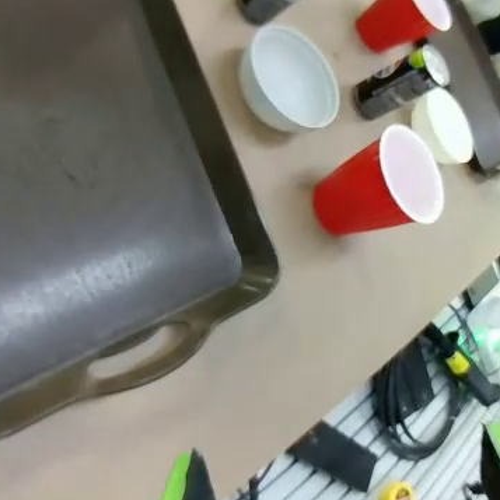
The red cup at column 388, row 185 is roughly 79 mm across.
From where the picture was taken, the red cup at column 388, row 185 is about 435 mm away.
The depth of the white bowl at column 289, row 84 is 513 mm.
